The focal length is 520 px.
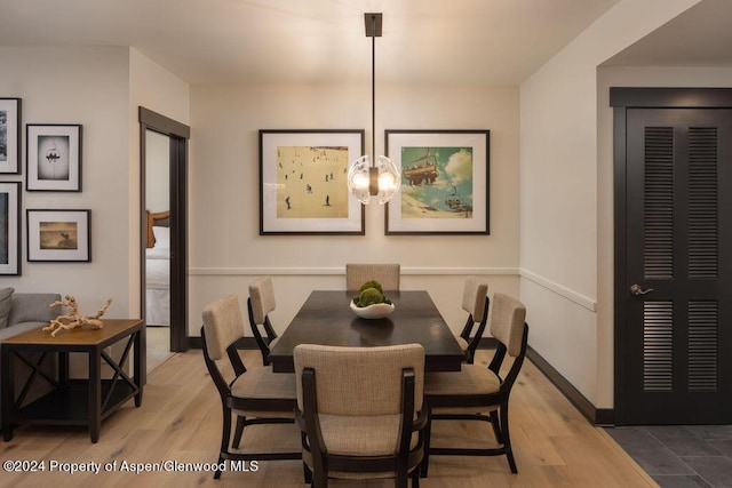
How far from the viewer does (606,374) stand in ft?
10.7

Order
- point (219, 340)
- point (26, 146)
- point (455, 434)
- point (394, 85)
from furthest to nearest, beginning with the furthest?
point (394, 85) → point (26, 146) → point (455, 434) → point (219, 340)

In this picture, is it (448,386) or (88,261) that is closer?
(448,386)

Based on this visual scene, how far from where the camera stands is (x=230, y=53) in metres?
3.94

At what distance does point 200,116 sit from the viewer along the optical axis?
495cm

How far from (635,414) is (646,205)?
1.32 meters

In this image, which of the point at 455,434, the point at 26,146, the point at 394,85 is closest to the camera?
the point at 455,434

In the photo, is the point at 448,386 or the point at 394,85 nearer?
the point at 448,386

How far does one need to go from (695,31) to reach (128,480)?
3618 mm

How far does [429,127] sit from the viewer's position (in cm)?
496

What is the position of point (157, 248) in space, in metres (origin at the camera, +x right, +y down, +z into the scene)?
(-2.42, 0.05, 6.00)

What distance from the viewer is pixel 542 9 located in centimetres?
305

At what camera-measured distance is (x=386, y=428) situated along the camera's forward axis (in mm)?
1997

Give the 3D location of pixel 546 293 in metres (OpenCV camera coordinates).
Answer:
(1.49, 0.41, 4.27)

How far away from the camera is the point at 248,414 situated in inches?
97.0

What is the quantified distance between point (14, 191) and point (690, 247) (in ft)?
15.1

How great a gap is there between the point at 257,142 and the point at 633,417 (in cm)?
380

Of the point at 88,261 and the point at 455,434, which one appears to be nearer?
the point at 455,434

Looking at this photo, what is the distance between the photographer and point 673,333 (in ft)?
10.6

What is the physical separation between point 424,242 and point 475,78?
157 centimetres

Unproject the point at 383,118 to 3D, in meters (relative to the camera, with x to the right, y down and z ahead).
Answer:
(0.17, -1.20, 4.95)

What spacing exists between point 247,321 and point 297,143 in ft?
5.90

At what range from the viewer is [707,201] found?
10.6 ft
